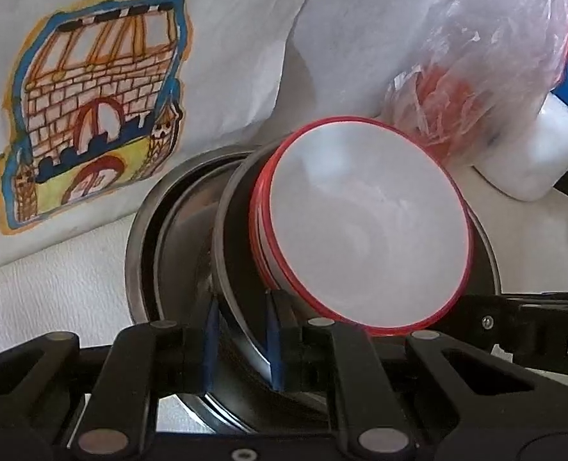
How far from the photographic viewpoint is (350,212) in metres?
0.190

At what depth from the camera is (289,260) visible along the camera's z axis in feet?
0.538

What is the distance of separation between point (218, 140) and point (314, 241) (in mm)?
82

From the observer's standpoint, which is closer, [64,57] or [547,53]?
[64,57]

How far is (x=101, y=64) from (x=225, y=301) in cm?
9.1

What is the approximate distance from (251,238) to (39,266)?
0.325 feet

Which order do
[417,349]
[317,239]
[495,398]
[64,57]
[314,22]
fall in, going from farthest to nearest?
1. [314,22]
2. [317,239]
3. [64,57]
4. [417,349]
5. [495,398]

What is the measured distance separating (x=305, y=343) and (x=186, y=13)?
0.122 metres

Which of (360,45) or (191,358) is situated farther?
(360,45)

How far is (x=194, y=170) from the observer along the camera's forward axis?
0.224 m

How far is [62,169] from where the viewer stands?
167 millimetres

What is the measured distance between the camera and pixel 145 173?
0.206m

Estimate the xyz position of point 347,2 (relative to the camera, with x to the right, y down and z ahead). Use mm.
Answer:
(36, -119, 232)

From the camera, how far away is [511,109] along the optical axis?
327mm

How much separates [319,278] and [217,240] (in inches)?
1.50

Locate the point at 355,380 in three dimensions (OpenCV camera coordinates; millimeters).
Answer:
(13, 26, 80)

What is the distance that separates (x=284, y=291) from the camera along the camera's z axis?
151 mm

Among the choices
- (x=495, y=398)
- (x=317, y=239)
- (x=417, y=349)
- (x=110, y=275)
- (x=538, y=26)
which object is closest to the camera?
(x=495, y=398)

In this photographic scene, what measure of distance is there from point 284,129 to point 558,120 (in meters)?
0.231

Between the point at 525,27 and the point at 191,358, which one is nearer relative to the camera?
the point at 191,358

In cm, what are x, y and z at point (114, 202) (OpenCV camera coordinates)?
(-7.6, -1.2, 20.5)

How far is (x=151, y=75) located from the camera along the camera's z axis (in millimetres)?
171

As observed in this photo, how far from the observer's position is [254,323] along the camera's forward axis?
15.4 centimetres
